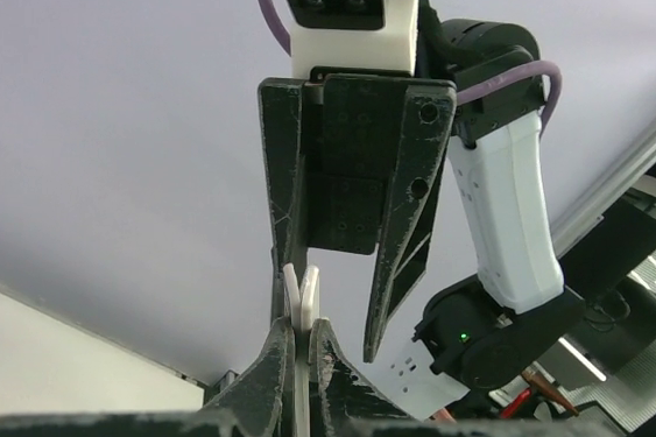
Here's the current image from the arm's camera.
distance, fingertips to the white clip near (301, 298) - 15mm
